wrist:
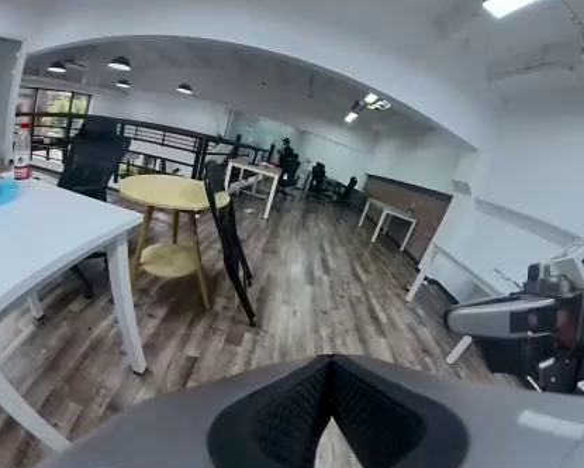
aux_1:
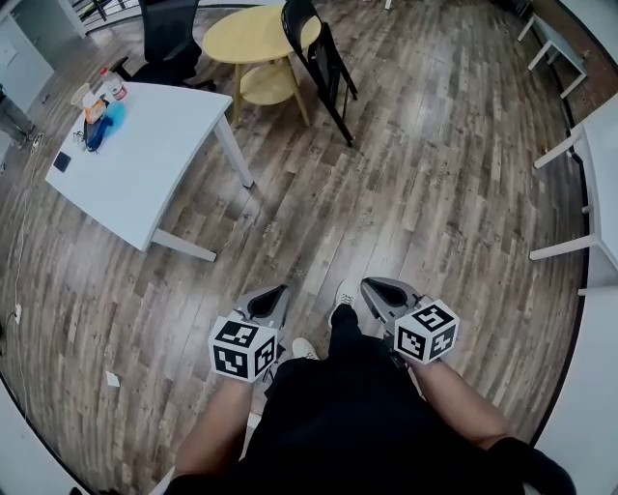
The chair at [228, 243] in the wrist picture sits 108 cm from the camera.
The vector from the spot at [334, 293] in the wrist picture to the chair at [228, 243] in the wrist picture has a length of 121 cm.
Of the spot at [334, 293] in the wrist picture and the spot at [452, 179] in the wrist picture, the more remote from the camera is the spot at [452, 179] in the wrist picture.
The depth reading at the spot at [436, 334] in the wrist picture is 162 cm.
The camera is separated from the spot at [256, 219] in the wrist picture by 327 cm.
